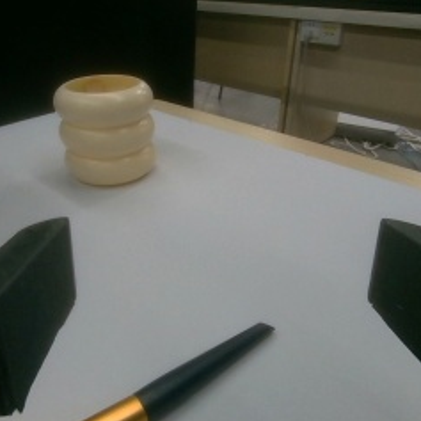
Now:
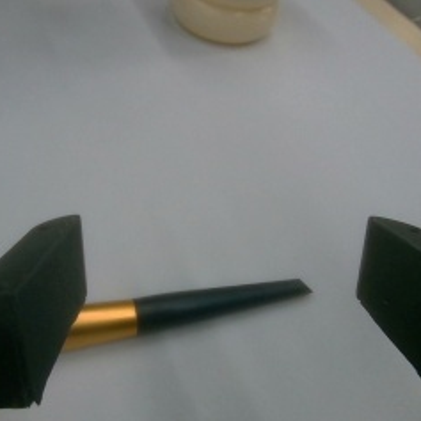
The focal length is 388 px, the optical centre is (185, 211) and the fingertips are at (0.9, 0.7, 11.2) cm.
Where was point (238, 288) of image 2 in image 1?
[216, 349]
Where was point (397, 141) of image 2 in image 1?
[289, 200]
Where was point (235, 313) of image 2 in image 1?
[223, 374]
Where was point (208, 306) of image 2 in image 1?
[198, 372]
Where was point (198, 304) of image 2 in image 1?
[189, 374]
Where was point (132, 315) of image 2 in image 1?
[138, 407]
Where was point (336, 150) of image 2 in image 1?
[248, 223]
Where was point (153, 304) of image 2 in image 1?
[152, 390]
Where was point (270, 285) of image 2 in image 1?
[240, 335]
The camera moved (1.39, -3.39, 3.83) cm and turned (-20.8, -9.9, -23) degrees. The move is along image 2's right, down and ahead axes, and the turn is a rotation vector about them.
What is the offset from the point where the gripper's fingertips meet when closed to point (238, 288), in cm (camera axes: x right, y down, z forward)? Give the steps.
Match in image 1: (216, 349)
Lens distortion: small
With the camera's turn undone = (216, 349) rotated by (20.8, 9.9, 23) degrees = (253, 221)
Shift in y = 221 - 288 = -67 px
Pixels from centre = 221 - 211 = 10 px
Depth = (focal length * move down - pixels from centre * move ahead) / shift = (388 * (-3.39) - 10 * 3.83) / (-67) = (-1315.32 - 38.3) / (-67) = -1353.62 / (-67) = 20.2 cm
Right of the camera = (x - centre x) * depth / focal length = (238 - 185) * 20.2 / 388 = 2.8 cm
Down from the camera = (y - centre y) * depth / focal length = (288 - 211) * 20.2 / 388 = 4.0 cm
From the fingertips = (right, down, depth) - fingertips = (2.8, 4.0, 20.2) - (0.9, 0.7, 11.2) = (1.9, 3.3, 9.0) cm
Would the fingertips close on that exact spot? no
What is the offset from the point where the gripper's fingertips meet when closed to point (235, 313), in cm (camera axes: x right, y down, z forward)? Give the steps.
Match in image 1: (223, 374)
Lens distortion: small
With the camera's turn undone = (223, 374) rotated by (20.8, 9.9, 23) degrees = (249, 244)
Shift in y = 244 - 313 = -69 px
Pixels from centre = 244 - 211 = 33 px
Depth = (focal length * move down - pixels from centre * move ahead) / shift = (388 * (-3.39) - 33 * 3.83) / (-69) = (-1315.32 - 126.39) / (-69) = -1441.71 / (-69) = 20.9 cm
Right of the camera = (x - centre x) * depth / focal length = (235 - 185) * 20.9 / 388 = 2.7 cm
Down from the camera = (y - centre y) * depth / focal length = (313 - 211) * 20.9 / 388 = 5.5 cm
From the fingertips = (right, down, depth) - fingertips = (2.7, 5.5, 20.9) - (0.9, 0.7, 11.2) = (1.8, 4.8, 9.7) cm
Would the fingertips close on that exact spot? no
